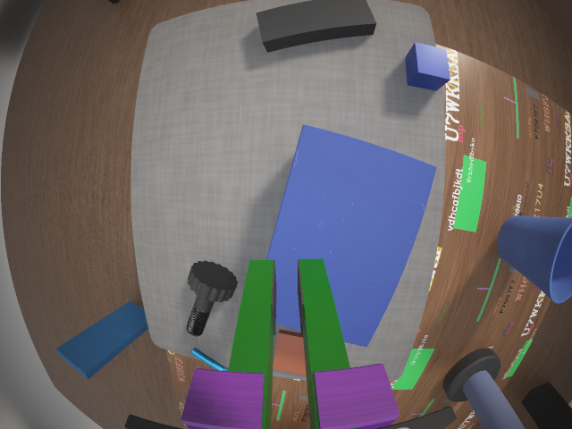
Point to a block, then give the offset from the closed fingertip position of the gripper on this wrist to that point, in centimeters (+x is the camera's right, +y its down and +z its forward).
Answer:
(314, 22), offset (2.6, -21.4, 4.3)

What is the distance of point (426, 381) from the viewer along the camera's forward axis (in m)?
0.229

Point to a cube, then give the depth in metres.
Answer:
(427,67), 0.156 metres

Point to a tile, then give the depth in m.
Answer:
[290,353], 0.240 m

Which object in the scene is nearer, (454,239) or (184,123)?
(454,239)

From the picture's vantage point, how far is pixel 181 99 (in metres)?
0.227

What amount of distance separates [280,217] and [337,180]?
4.7 cm

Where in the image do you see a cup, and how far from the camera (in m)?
(540,252), 0.120 m

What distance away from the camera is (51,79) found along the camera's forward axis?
130.1cm

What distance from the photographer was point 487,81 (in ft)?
0.564

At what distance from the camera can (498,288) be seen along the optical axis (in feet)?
0.656

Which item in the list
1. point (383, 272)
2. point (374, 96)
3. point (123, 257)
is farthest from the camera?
point (123, 257)

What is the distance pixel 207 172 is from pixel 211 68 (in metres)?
0.115

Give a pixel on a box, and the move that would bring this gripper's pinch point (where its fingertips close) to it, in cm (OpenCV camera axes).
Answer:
(348, 225), offset (4.2, -2.6, 3.0)

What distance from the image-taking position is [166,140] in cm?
23.6

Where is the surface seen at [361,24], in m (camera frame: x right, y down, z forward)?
(0.071, -0.177, 0.169)

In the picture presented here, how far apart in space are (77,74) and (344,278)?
2.407m

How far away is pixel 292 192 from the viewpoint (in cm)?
16.5

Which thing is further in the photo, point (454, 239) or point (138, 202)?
point (138, 202)

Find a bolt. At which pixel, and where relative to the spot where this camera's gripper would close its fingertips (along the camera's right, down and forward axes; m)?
(209, 287), offset (-0.067, 0.030, 0.065)

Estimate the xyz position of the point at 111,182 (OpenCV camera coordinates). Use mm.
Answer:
(-1128, -205, 1268)

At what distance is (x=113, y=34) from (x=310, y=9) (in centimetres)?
203.0

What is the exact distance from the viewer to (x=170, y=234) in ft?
0.821
